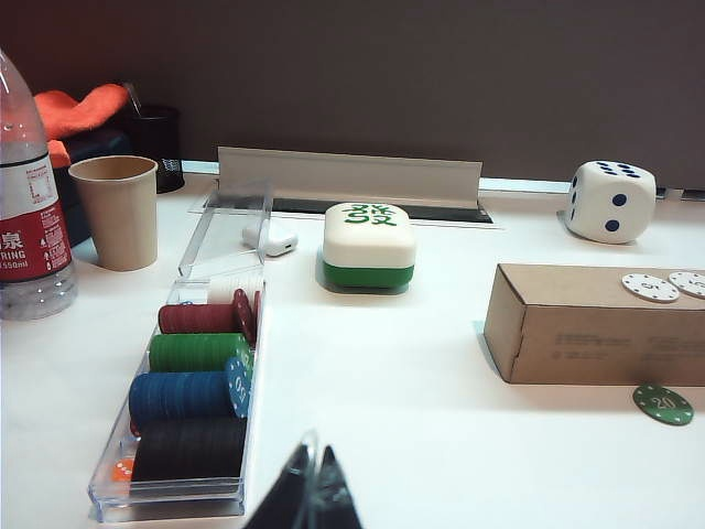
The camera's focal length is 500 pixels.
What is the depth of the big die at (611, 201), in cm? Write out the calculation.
Actual size ~ 10.2 cm
Opposite edges: (604, 241), (618, 162)
Size in the image = sqrt((618 - 604)**2 + (241 - 162)**2) = 80 px
Depth = focal length * actual size / size in the image = 500 * 10.2 / 80 = 63.8 cm
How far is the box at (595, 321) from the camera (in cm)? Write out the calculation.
Actual size ~ 8.9 cm
Opposite edges: (594, 384), (596, 267)
Size in the image = sqrt((596 - 594)**2 + (384 - 267)**2) = 117 px
Depth = focal length * actual size / size in the image = 500 * 8.9 / 117 = 38.0 cm
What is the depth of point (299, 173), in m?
0.70
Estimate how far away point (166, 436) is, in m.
0.25
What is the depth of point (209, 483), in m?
0.25
